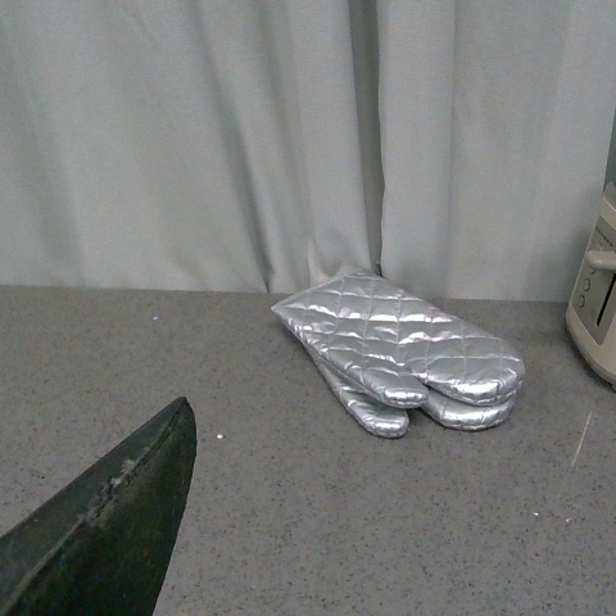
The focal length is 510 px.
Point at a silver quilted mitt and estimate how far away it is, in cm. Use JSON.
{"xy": [383, 345], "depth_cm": 55.0}
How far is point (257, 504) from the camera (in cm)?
41.1
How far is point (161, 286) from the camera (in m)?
0.697
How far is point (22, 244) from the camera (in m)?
0.661
